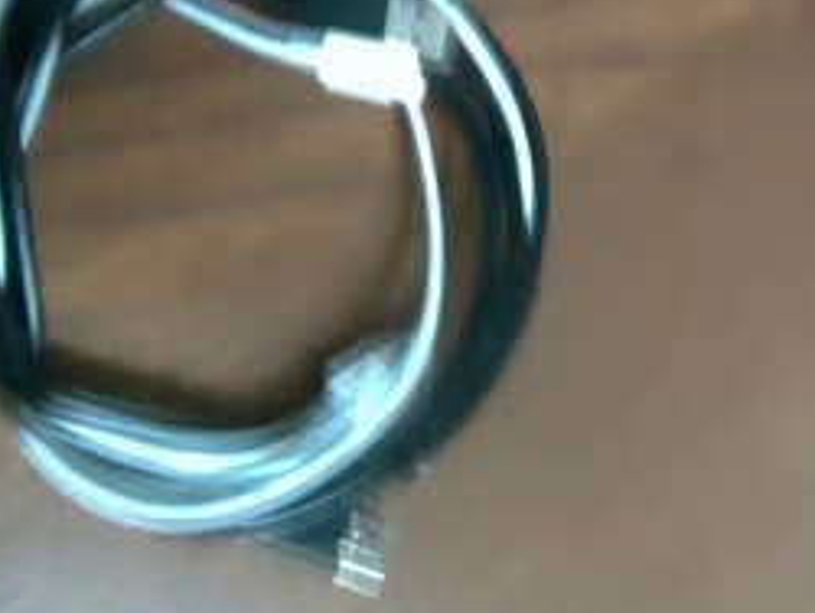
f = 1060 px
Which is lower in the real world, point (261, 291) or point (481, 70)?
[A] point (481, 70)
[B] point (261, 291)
[B]
